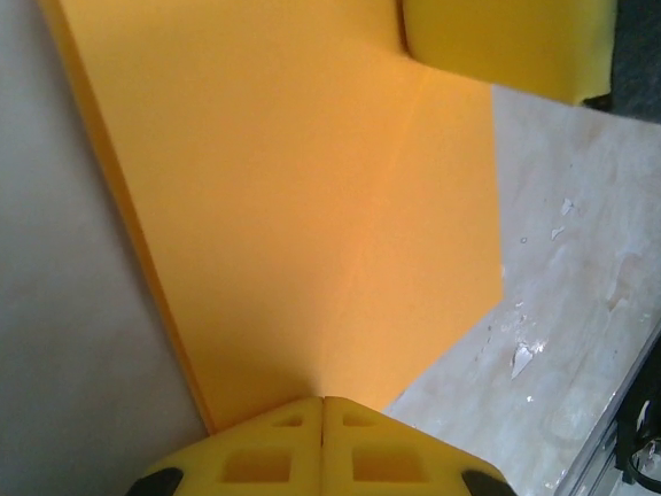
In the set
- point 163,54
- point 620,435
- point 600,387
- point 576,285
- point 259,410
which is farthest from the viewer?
point 620,435

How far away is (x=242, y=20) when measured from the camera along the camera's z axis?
0.220ft

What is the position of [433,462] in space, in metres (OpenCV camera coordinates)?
(0.015, 0.032, 0.067)

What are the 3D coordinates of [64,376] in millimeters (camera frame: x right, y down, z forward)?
(-36, 17, 59)

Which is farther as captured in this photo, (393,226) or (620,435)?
(620,435)

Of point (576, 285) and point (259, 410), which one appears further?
point (576, 285)

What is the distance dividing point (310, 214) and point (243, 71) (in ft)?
0.088

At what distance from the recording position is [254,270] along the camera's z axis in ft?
0.252

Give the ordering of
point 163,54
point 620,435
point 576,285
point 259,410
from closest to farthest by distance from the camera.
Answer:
point 163,54
point 259,410
point 576,285
point 620,435

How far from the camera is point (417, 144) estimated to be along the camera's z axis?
0.100m

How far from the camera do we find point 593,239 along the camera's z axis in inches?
7.47

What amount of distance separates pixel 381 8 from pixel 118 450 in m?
0.089

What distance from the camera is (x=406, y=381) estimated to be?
4.53 inches

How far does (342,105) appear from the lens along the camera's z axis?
84 millimetres

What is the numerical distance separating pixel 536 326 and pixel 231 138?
0.140 metres

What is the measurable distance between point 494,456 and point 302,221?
5.05 inches

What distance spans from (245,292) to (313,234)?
0.057 feet

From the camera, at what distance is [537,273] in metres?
0.157

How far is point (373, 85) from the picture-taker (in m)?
0.088

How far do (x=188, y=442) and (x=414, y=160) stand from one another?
0.238 ft

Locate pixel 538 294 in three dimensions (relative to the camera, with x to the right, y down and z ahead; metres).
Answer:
(0.074, 0.017, 0.161)

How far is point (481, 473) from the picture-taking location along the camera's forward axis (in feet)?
0.209

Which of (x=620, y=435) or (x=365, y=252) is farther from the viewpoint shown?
(x=620, y=435)
